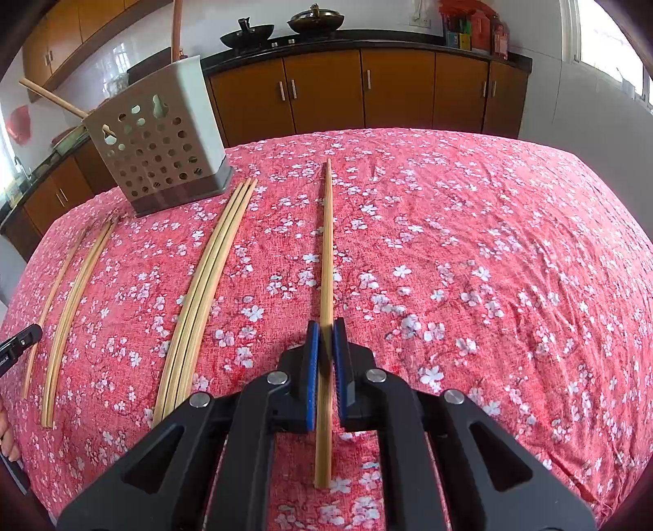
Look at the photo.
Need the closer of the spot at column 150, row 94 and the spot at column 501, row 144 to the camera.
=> I'd say the spot at column 150, row 94.
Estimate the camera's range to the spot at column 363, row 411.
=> 0.063 m.
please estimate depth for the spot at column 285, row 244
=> Maybe 0.174 m.
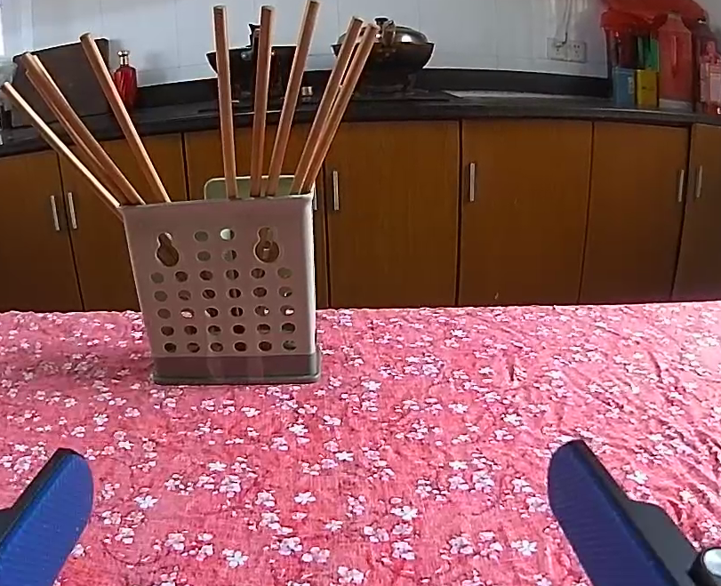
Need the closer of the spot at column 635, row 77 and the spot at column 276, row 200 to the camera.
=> I'd say the spot at column 276, row 200.
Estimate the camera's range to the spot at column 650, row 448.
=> 0.313 m.
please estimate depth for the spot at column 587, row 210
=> Maybe 1.544 m.
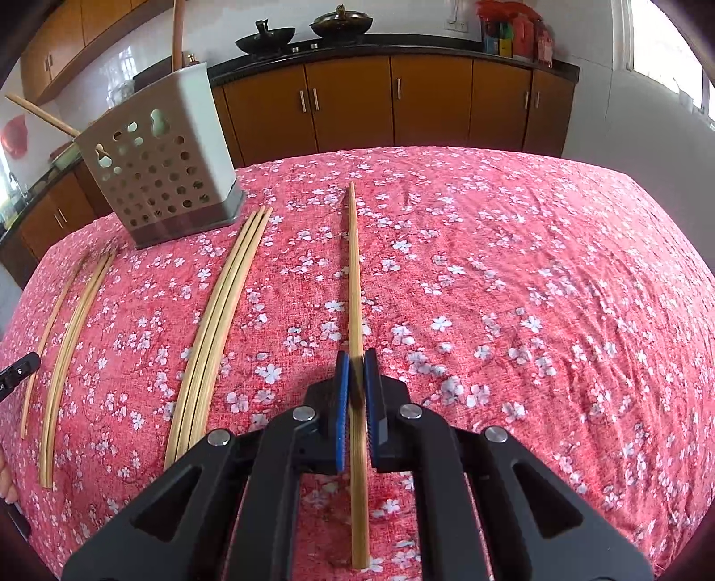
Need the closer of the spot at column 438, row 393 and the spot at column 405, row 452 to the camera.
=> I'd say the spot at column 405, row 452.
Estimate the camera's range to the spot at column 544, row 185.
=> 0.238 m.
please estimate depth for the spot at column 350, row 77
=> Maybe 0.940 m.
